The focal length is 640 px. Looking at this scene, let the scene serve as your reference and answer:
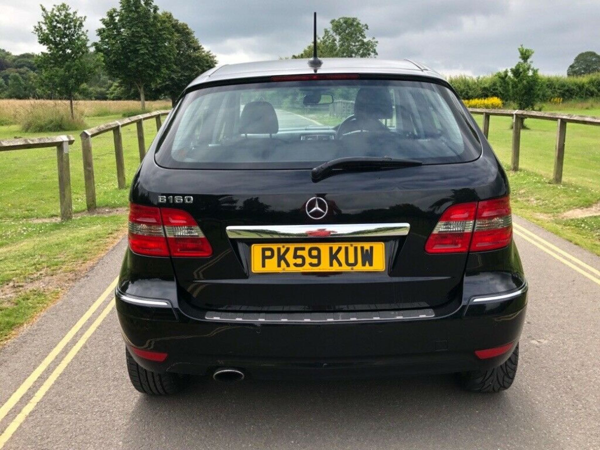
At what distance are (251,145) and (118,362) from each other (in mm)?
1850

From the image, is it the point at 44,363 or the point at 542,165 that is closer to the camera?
the point at 44,363

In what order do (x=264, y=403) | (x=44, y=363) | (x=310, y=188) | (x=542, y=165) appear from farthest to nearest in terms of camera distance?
(x=542, y=165)
(x=44, y=363)
(x=264, y=403)
(x=310, y=188)

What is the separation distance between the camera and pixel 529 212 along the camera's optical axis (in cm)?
961

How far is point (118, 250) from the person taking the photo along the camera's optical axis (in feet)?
23.7

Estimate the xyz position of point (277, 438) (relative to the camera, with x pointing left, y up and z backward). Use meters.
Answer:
(0.11, -1.02, -3.05)

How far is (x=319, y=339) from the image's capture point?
2.78 meters

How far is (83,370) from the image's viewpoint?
3908 mm

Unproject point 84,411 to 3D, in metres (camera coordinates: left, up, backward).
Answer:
(1.14, -0.98, -3.37)

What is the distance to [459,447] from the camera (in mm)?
2924

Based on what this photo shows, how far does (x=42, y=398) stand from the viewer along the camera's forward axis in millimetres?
3543

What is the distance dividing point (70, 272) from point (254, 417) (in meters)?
3.71

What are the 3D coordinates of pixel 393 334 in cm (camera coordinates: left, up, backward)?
(-41, -48, -278)

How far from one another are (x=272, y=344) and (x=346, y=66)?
63.6 inches

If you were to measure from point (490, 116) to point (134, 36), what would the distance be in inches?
1198

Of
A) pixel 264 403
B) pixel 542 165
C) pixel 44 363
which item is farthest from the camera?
pixel 542 165

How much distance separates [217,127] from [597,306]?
3.49 m

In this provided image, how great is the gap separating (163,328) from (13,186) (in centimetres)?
1232

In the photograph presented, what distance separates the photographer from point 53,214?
10602 millimetres

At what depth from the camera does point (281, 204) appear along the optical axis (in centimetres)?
276

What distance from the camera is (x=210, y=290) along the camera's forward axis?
9.37 ft

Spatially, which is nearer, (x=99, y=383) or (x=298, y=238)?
(x=298, y=238)
